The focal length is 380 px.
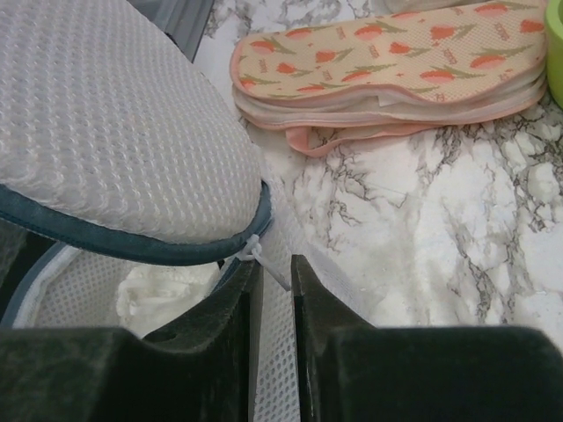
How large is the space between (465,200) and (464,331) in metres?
0.311

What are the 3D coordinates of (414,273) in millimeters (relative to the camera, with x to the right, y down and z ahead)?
(103, 48, 290)

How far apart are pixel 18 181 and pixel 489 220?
1.014 feet

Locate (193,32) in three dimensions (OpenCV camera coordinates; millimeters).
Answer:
(-127, -258, 553)

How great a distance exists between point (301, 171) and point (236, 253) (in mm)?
239

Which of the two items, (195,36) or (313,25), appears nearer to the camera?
(313,25)

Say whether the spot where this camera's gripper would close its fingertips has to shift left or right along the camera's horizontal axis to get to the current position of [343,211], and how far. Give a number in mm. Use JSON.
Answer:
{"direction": "right", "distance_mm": 57}

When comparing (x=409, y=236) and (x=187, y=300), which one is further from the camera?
(x=409, y=236)

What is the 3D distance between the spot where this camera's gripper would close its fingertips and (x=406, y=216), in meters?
0.200

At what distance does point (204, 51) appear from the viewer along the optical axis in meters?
0.520

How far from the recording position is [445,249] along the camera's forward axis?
11.57 inches

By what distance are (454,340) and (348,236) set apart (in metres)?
0.290

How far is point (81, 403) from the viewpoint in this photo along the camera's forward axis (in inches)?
1.20

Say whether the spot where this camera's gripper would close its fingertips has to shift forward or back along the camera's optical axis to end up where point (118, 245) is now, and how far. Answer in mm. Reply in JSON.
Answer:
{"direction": "back", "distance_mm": 43}

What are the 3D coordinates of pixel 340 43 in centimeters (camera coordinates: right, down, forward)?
(6.5, -18.4, 41.7)

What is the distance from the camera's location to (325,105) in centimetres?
35.8

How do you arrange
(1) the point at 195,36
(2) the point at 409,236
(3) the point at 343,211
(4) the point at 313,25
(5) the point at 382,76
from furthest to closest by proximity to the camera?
(1) the point at 195,36 > (4) the point at 313,25 > (5) the point at 382,76 > (3) the point at 343,211 > (2) the point at 409,236

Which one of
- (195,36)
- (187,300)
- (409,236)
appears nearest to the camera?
(187,300)

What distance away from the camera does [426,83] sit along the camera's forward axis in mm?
343

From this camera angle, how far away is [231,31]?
20.93 inches

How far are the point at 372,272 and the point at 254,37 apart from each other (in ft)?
1.037

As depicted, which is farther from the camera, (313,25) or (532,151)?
(313,25)

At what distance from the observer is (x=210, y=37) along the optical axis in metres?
0.535

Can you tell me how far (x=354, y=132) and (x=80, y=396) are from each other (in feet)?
1.164

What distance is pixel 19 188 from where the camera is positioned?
0.290ft

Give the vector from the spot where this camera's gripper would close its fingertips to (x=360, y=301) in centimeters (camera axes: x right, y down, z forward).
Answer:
(6.2, 4.9, 13.9)

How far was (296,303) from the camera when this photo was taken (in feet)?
0.314
